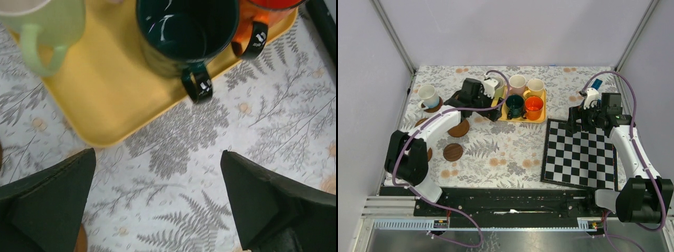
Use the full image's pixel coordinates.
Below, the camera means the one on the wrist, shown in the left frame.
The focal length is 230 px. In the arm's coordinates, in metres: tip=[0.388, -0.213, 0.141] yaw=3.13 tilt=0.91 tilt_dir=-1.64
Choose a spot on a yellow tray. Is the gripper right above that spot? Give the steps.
Yellow tray: pixel (95, 90)
Going straight down, the gripper lands at: (152, 147)
Offset right in the picture ≈ -0.067 m
Offset up in the picture ≈ 0.068 m
Picture right, in the arm's axes = (cos(yaw), sin(yaw)) = (cos(3.13), sin(3.13)) = (-1.000, 0.012)
Picture up, in the arm's axes = (-sin(yaw), cos(yaw)) = (-0.012, -1.000)
Move = offset right * picture right + offset up * picture up = -0.067 * (-1.000, 0.012) + 0.068 * (-0.012, -1.000) = (0.066, -0.069) m
Goal = tip + move = (0.388, -0.213) + (0.066, -0.069) = (0.454, -0.282) m
Distance to move = sqrt(0.066^2 + (-0.069)^2) = 0.095 m
Lined up (within 0.02 m)? 0.095 >= 0.02, so no
